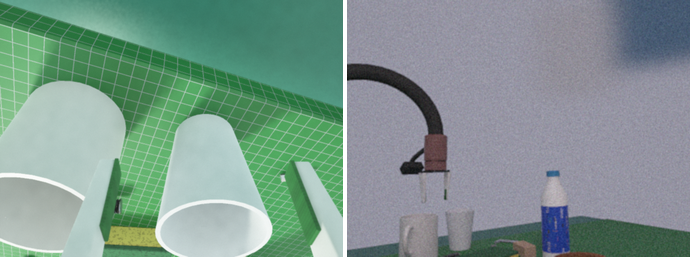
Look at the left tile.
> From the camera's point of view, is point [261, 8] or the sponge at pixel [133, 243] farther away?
Point [261, 8].
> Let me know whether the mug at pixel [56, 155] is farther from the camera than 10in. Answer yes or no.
No.
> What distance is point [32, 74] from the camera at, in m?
0.222m.
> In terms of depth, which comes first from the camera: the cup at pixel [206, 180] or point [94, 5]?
The cup at pixel [206, 180].
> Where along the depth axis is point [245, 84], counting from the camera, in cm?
24.1cm.
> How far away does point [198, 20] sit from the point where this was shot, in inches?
41.5in.
